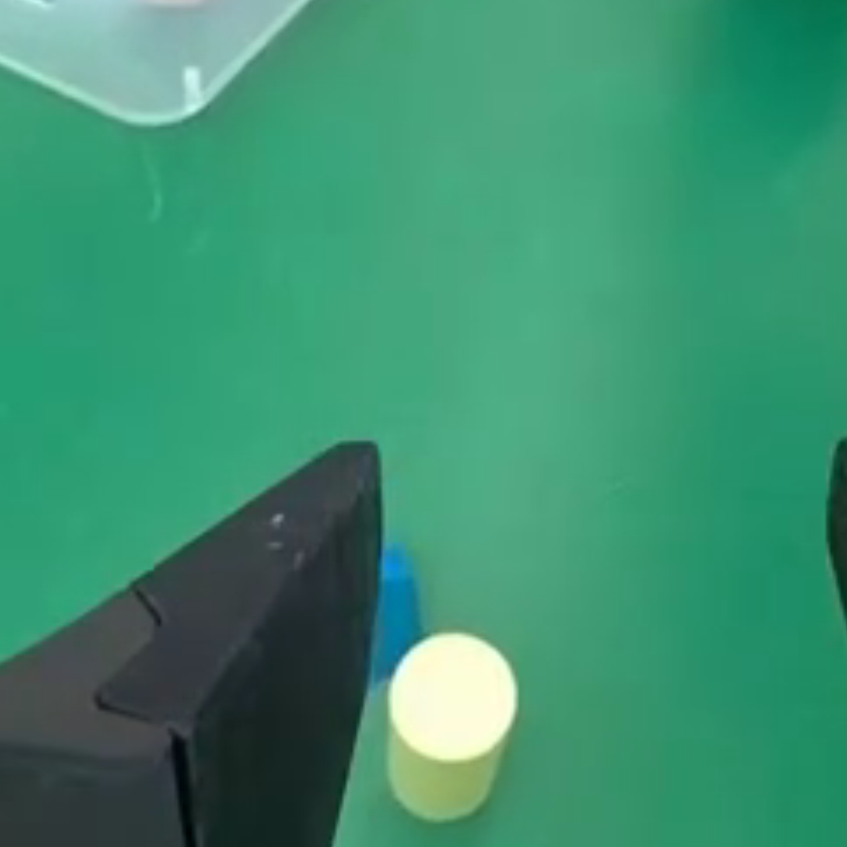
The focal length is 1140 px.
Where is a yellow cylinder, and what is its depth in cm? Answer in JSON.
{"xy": [456, 694], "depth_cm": 25.6}
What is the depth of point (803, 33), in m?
0.497
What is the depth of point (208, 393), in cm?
36.8
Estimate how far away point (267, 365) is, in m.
0.376
